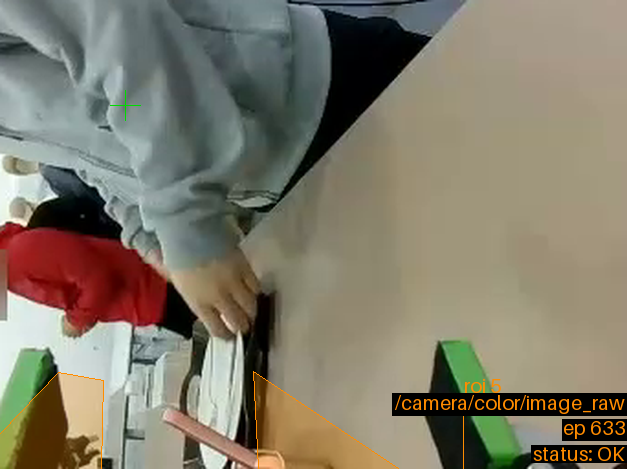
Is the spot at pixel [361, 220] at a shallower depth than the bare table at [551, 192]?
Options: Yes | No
No
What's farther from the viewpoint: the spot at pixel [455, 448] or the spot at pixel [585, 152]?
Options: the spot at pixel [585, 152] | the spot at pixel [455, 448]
the spot at pixel [585, 152]
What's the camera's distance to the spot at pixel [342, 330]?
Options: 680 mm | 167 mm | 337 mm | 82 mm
680 mm
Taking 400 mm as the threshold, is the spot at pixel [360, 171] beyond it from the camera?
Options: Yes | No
Yes
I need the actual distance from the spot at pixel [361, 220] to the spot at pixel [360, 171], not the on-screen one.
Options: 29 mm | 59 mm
59 mm
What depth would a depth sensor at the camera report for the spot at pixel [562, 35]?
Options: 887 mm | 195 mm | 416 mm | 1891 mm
416 mm
